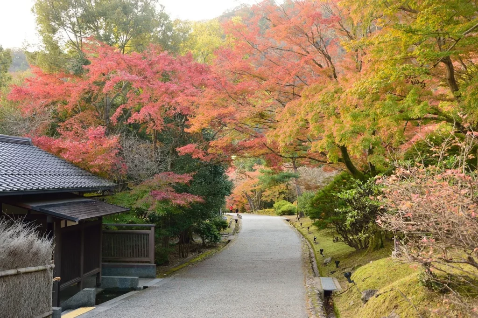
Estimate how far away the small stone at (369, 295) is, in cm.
730.5
